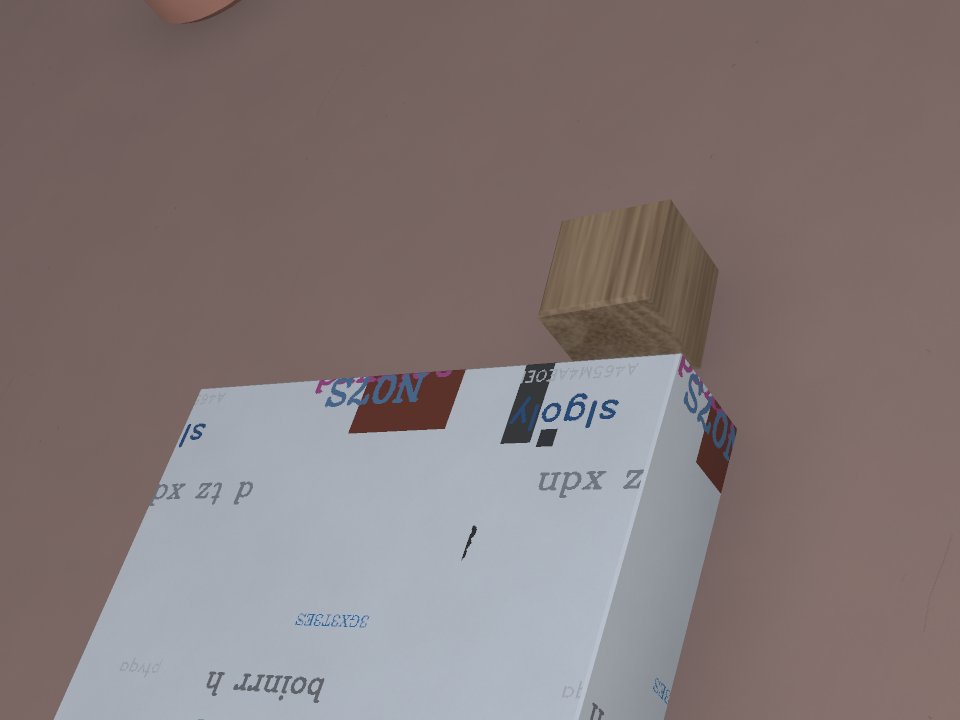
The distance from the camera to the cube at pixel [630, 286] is 48.9 centimetres.
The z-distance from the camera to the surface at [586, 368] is 47.6 centimetres.
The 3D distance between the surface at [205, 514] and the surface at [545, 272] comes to 13.9 centimetres.
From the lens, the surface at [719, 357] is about 50.7 centimetres away.
